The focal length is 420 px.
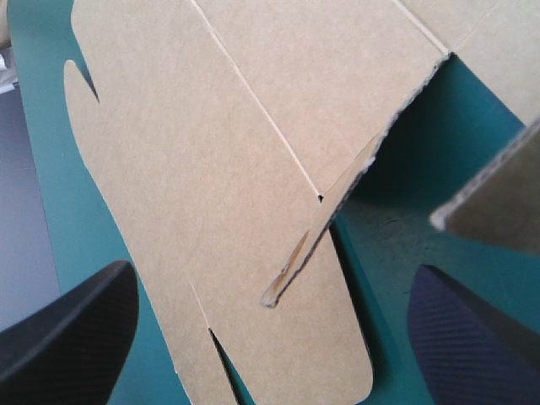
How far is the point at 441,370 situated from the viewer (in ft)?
0.336

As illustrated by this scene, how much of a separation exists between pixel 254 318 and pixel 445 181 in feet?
0.577

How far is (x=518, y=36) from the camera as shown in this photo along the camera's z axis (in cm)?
15.6

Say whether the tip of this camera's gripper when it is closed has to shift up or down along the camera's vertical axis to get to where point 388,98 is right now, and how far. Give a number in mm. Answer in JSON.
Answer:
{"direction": "up", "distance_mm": 72}

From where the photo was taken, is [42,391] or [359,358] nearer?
[42,391]

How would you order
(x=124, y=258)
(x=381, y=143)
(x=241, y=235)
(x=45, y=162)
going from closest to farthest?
1. (x=381, y=143)
2. (x=241, y=235)
3. (x=124, y=258)
4. (x=45, y=162)

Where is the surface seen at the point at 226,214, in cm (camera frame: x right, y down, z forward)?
(-3.2, 2.4, 31.5)

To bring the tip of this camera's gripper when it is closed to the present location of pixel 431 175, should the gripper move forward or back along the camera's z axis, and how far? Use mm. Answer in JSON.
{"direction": "forward", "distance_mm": 66}

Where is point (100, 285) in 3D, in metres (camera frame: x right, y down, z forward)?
(-0.040, 0.025, 0.101)

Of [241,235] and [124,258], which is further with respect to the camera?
[124,258]

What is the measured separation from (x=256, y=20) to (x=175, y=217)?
19.4 centimetres

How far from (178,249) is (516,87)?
0.993 ft

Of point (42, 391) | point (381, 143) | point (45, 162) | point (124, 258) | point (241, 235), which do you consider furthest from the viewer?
point (45, 162)

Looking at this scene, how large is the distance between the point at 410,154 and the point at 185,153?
21.1cm

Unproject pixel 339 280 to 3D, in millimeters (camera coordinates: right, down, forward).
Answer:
(39, 55, 233)

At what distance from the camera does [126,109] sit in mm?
437

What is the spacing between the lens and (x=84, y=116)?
544mm

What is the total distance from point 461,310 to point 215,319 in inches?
11.00

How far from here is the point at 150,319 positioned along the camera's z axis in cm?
45.2

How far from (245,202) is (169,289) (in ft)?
0.544

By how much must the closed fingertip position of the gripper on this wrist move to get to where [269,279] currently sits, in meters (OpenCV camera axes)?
(-0.001, 0.033, 0.160)

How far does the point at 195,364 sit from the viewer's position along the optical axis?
384 mm

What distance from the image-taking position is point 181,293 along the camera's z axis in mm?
388

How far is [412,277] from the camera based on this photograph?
201mm

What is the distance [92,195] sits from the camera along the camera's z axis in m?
0.555

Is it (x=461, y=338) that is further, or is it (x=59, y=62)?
(x=59, y=62)

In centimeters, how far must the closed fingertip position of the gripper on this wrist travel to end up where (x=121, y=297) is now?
4.2
